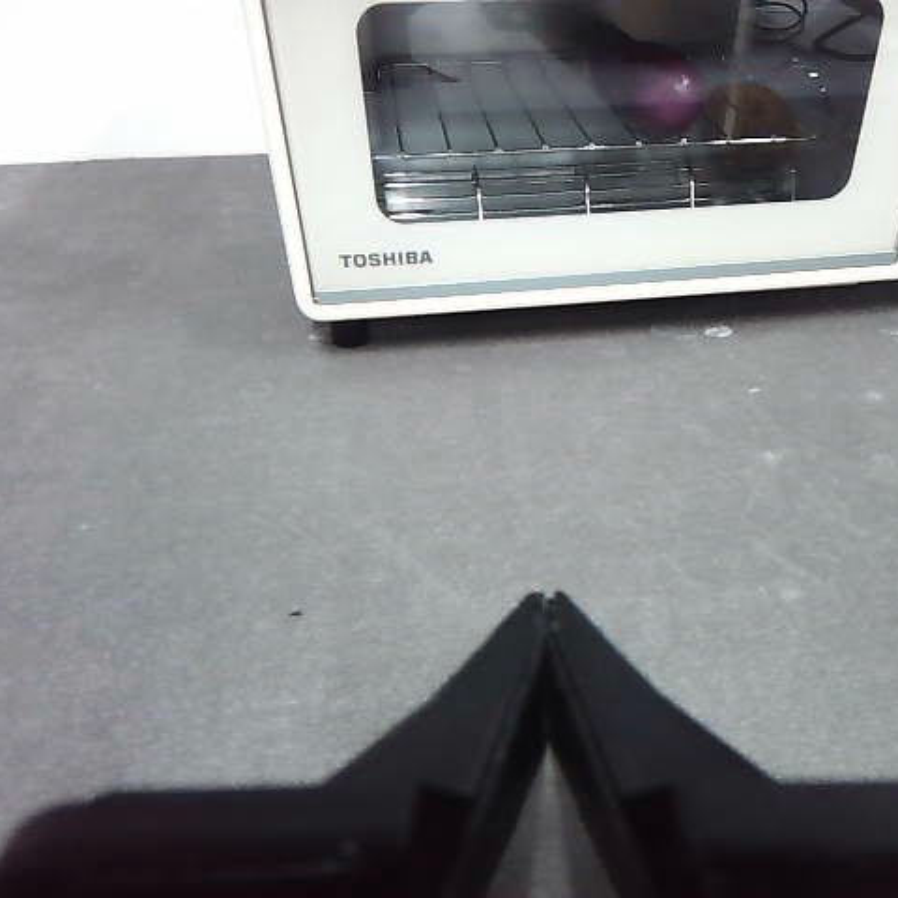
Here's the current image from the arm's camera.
The sideways correction needed to align the end effector with the oven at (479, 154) is 30 mm left.
Depth-wise, along the approach, the oven lies in front of the fingers by 289 mm.
